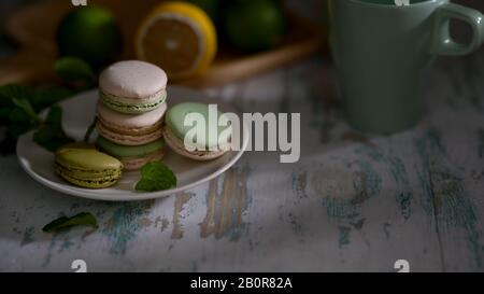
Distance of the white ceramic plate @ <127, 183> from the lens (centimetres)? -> around 70.0 cm
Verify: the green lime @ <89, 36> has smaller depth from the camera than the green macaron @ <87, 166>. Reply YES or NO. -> NO
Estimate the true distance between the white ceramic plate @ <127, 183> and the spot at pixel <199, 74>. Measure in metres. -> around 0.166 m
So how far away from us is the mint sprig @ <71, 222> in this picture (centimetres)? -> around 67.4 cm
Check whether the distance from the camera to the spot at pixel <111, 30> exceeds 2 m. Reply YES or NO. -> NO
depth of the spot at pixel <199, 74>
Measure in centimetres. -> around 83.5 cm
